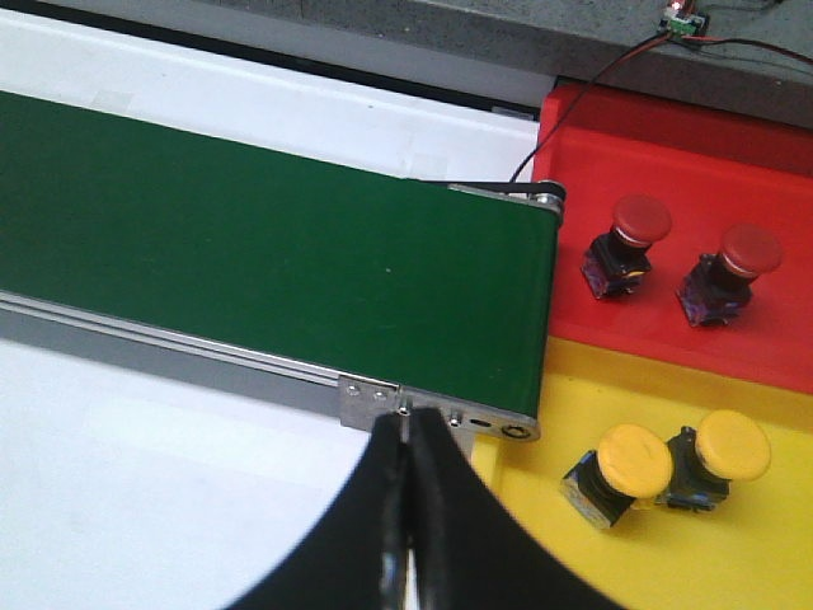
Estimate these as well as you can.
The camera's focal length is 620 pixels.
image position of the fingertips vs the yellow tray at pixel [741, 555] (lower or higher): higher
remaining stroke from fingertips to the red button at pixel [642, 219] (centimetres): 30
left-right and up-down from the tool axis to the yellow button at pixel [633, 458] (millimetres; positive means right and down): [113, 121]
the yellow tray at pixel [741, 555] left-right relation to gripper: right
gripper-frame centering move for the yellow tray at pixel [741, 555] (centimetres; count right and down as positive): [19, 20]
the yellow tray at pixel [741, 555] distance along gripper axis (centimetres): 19
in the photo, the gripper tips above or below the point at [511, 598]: above
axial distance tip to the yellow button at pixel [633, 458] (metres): 0.17
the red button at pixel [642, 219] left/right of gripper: right
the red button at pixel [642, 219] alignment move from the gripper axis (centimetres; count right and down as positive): [15, 3]
